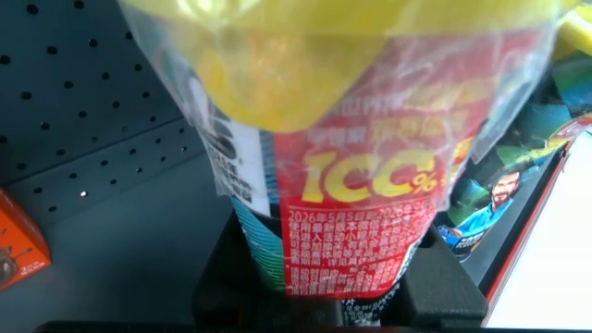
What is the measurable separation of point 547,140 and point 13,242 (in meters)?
0.347

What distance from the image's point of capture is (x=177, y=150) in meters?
0.315

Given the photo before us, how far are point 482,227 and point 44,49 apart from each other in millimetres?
339

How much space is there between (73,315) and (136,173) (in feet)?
0.421

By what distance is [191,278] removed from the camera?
24.9 cm

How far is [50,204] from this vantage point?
0.817ft

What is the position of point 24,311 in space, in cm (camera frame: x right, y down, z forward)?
(-19.4, 10.0, 21.3)

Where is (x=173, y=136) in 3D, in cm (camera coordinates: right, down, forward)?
(-12.4, -3.4, 30.1)

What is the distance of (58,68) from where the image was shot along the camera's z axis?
0.202 m

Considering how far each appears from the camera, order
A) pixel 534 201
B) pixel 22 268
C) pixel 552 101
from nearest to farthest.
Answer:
pixel 552 101, pixel 22 268, pixel 534 201

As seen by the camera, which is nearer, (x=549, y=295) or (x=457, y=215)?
(x=457, y=215)

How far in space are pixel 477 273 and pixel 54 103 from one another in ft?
1.222

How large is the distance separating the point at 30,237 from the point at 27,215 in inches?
1.41

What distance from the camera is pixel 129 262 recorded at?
24.9cm

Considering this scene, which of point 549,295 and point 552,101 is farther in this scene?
point 549,295

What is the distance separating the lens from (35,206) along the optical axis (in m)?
0.241

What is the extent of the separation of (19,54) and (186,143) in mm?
152

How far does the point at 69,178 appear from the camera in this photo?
24.9cm

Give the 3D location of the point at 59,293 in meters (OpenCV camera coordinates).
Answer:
(-0.179, 0.093, 0.225)

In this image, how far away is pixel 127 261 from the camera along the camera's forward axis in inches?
9.83

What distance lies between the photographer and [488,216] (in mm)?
239

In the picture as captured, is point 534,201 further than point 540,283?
Yes

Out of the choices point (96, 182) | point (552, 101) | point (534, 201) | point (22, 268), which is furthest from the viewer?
point (534, 201)
